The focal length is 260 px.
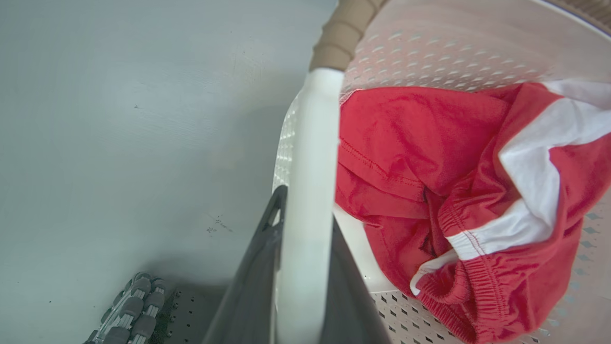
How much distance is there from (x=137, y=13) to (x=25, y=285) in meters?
0.342

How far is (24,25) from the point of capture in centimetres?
24.2

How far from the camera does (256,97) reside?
0.329 meters

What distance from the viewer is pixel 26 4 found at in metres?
0.240

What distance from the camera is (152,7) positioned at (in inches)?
10.96

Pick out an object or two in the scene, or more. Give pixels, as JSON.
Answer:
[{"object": "red garment", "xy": [404, 157]}]

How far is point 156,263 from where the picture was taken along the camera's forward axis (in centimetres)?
31.9

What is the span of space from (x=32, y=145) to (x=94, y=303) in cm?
20.4

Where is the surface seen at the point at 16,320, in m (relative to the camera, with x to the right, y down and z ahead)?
(-0.362, 0.185, 0.275)

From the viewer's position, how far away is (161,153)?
30.2 centimetres

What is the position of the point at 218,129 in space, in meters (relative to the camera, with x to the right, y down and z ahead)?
(-0.108, -0.053, 0.320)

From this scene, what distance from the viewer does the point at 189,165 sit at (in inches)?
12.40

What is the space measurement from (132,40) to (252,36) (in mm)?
134

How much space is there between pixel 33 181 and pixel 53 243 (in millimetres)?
74

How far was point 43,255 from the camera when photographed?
0.889 feet
